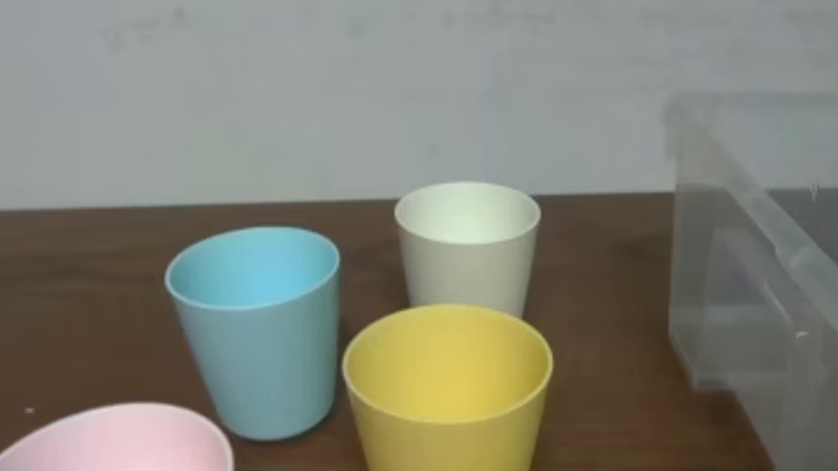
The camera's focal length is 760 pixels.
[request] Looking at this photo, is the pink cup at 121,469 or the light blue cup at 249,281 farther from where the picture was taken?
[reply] light blue cup
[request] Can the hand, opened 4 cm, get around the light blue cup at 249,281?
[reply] No.
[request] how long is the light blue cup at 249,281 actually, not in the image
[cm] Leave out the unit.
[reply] 9.9
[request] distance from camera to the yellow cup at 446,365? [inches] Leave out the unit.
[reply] 12.5
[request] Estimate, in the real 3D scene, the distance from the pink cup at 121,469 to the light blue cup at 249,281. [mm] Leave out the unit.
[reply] 126
